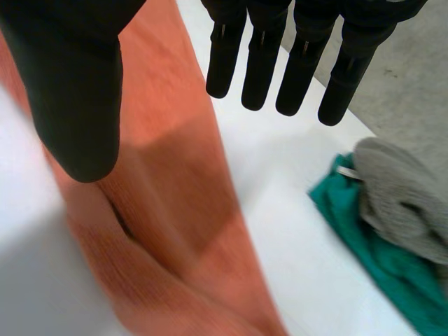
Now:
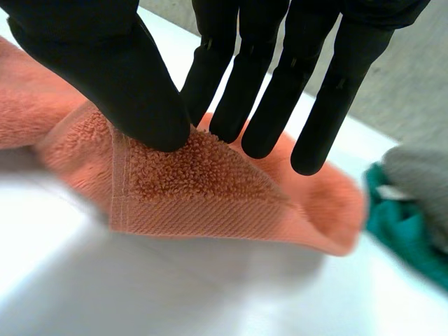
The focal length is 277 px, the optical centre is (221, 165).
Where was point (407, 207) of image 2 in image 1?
[350, 182]
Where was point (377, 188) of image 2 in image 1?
[338, 166]
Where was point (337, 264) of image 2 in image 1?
[267, 206]
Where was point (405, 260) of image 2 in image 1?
[334, 227]
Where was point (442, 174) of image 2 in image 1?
[388, 160]
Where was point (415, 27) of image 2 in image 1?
[434, 36]
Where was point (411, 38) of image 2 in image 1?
[430, 47]
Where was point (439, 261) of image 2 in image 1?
[359, 232]
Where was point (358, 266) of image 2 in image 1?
[286, 215]
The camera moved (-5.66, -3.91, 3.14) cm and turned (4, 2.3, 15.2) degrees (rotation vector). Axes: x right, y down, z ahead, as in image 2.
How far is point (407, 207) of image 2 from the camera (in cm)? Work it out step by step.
Same point in image 1: (350, 182)
Lens distortion: small
Corrected for the turn = (350, 182) rotated by (-4, -2.3, -15.2) degrees = (340, 168)
Disparity in x = 340 − 407 = -67 px
Pixels from centre = 340 − 221 = 119 px
Depth = (focal length × move right − pixels from centre × move ahead) ÷ disparity = (277 × (-5.66) − 119 × 3.14) ÷ (-67) = (-1567.82 − 373.66) ÷ (-67) = -1941.48 ÷ (-67) = 29.0 cm
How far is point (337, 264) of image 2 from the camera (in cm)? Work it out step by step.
Same point in image 1: (267, 206)
Lens distortion: small
Corrected for the turn = (267, 206) rotated by (-4, -2.3, -15.2) degrees = (268, 213)
Disparity in x = 268 − 337 = -69 px
Pixels from centre = 268 − 221 = 47 px
Depth = (focal length × move right − pixels from centre × move ahead) ÷ disparity = (277 × (-5.66) − 47 × 3.14) ÷ (-69) = (-1567.82 − 147.58) ÷ (-69) = -1715.4 ÷ (-69) = 24.9 cm
